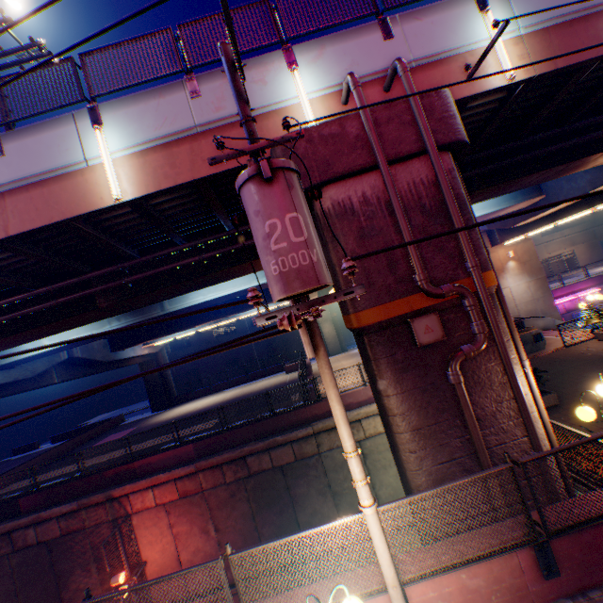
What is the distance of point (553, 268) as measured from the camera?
50969 millimetres

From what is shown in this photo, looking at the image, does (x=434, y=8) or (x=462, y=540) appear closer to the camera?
(x=462, y=540)

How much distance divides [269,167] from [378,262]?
3.59 m

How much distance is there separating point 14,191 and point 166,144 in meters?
3.86

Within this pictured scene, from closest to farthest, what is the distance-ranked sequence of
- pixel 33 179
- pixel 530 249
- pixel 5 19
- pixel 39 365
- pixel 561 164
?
pixel 33 179
pixel 5 19
pixel 561 164
pixel 39 365
pixel 530 249

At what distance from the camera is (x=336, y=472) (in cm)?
1498

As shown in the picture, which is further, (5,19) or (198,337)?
(198,337)

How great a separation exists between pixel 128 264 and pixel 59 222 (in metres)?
3.06

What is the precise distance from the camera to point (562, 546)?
466cm

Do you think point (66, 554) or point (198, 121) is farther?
point (66, 554)

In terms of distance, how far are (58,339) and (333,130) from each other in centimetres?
1745

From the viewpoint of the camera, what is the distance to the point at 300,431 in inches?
587

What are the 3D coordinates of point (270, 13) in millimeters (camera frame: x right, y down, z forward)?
(-758, -7127, 7465)

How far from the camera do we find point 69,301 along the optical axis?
10633 millimetres

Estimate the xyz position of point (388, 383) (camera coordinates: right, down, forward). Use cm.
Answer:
(184, 174, 636)

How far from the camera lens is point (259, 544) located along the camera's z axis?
452 centimetres

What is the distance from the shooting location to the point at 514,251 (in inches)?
940

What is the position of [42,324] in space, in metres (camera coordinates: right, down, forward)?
(-9.08, 0.81, 10.59)

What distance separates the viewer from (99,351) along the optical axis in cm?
2547

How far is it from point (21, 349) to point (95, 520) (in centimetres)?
957

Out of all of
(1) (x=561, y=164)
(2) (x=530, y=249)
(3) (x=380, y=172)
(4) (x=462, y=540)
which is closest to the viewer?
(4) (x=462, y=540)

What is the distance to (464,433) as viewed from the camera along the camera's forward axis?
625 centimetres

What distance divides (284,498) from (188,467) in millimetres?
4937
